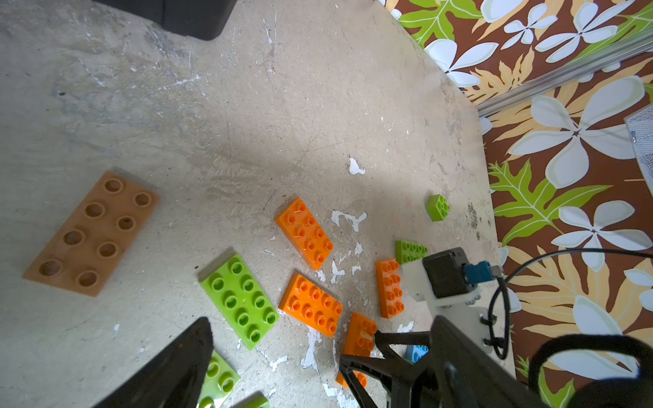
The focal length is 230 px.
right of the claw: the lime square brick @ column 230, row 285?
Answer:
No.
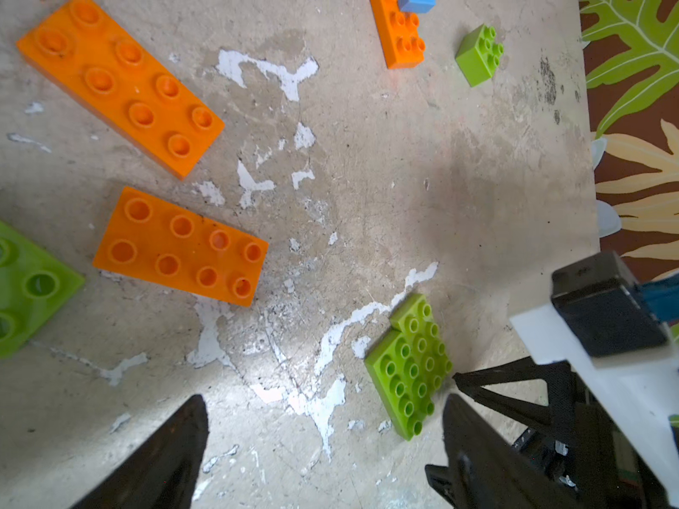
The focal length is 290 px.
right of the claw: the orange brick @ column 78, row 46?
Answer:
No.
